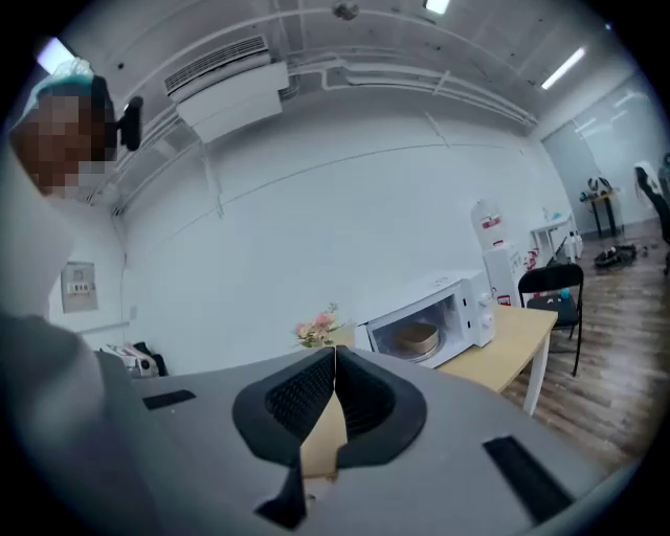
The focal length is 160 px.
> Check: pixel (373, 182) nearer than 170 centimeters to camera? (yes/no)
Yes.
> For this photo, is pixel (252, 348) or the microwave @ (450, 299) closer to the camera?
The microwave @ (450, 299).
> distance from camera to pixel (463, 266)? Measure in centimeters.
126.3 centimeters.
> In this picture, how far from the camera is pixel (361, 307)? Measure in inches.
22.8 inches.
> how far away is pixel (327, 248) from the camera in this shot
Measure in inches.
47.7 inches.
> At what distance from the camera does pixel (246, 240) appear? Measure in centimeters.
118.0 centimeters.
